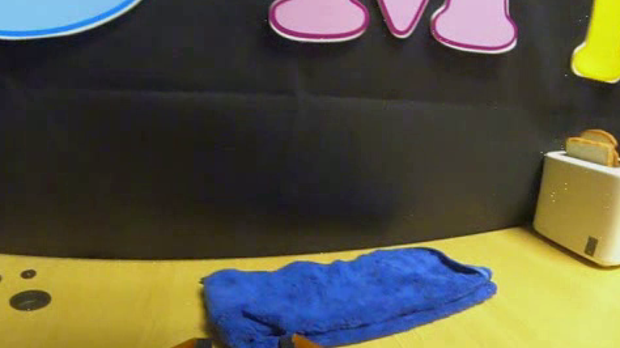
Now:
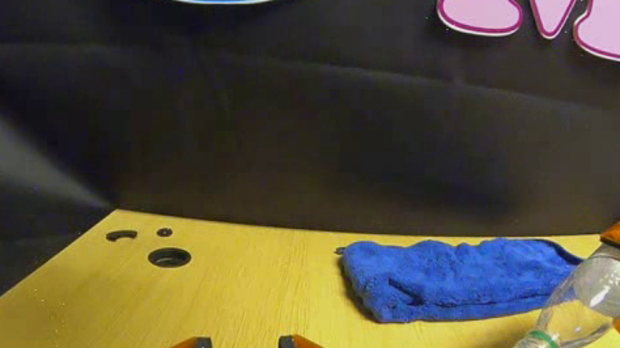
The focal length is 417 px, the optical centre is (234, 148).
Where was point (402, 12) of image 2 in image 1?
[235, 25]
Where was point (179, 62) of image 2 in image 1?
[9, 100]
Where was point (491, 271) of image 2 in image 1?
[363, 290]
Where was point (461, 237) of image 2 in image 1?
[336, 253]
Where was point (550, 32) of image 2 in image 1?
[402, 30]
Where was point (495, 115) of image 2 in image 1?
[349, 125]
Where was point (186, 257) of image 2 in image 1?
[46, 298]
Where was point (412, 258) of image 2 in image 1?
[275, 284]
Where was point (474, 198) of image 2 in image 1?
[340, 211]
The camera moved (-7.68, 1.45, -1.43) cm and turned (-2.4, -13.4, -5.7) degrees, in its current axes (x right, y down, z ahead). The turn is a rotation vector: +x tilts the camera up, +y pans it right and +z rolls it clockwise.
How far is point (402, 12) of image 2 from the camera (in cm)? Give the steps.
Match in image 1: (235, 25)
Lens distortion: too large to triangulate
Estimated depth ≈ 40.9 cm
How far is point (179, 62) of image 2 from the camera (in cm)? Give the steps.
Match in image 1: (9, 100)
Lens distortion: too large to triangulate
Estimated depth ≈ 47.6 cm
